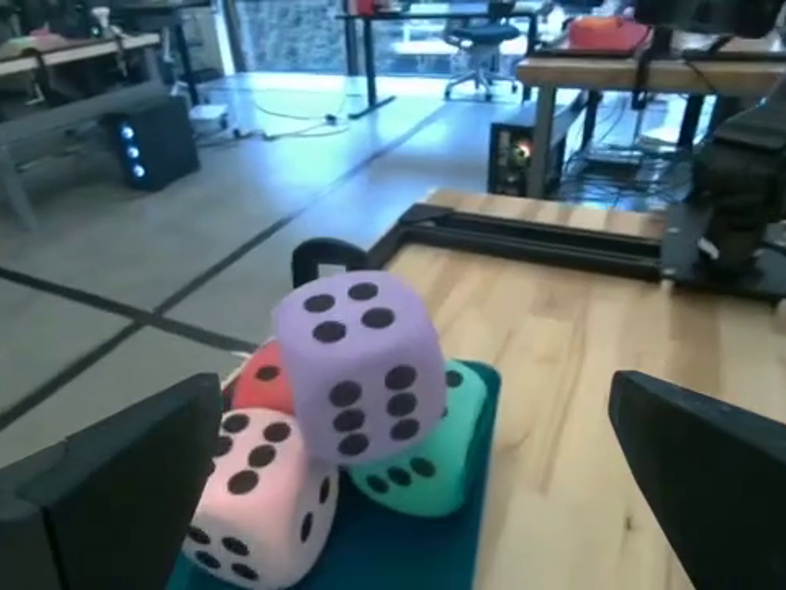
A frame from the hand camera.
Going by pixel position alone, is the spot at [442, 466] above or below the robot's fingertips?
below
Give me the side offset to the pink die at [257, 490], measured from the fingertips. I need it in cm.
left by 7.3
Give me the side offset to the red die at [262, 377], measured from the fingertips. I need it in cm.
left by 8.8
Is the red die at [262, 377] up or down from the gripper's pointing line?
down
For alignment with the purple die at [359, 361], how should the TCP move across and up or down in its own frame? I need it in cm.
left by 1.8 and down by 5.9
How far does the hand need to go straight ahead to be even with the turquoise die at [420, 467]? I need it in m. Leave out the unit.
0.171
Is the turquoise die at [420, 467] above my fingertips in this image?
no
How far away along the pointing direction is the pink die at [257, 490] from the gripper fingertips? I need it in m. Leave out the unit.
0.135
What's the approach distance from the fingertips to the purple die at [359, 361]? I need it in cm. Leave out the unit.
13.2
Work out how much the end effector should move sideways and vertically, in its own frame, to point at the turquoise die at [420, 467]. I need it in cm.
right by 1.6 and down by 15.0
